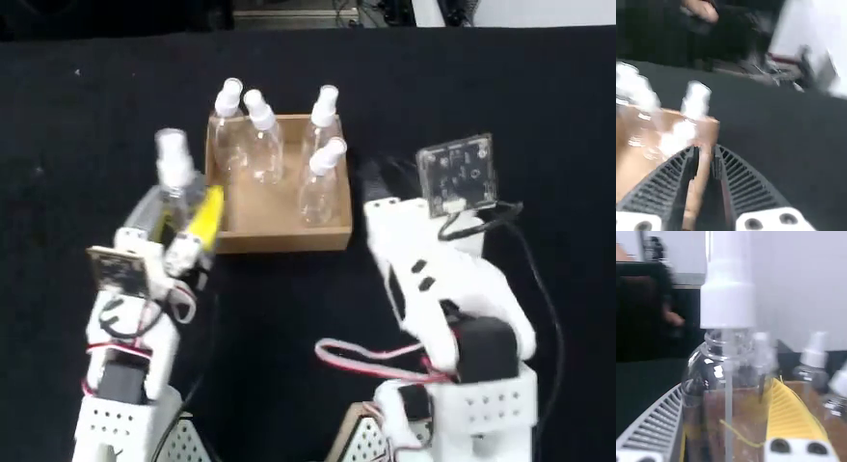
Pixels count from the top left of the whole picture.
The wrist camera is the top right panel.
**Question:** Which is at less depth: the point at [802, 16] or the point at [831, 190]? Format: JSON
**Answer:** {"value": "point at [831, 190]"}

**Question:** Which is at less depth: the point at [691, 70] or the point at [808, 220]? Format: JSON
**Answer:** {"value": "point at [808, 220]"}

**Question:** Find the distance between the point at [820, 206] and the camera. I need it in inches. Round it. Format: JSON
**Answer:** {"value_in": 12}

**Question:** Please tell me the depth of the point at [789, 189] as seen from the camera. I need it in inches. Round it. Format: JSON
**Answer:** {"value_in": 13}

